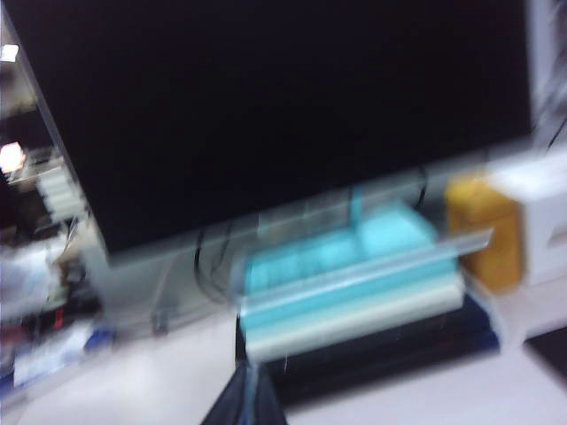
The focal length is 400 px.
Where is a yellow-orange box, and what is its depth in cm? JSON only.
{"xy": [498, 250], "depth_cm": 52.3}
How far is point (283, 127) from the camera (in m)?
0.45
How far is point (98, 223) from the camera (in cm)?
46.5
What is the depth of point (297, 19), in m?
0.42
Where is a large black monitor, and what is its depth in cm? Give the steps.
Location: (266, 105)
Edge pixels: (58, 127), (531, 127)
Apparent size = 531 − 58 = 473 px
Physical size ≈ 54.7 cm
Depth = focal length × physical size ÷ apparent size = 400 × 54.7 ÷ 473 = 46.3 cm
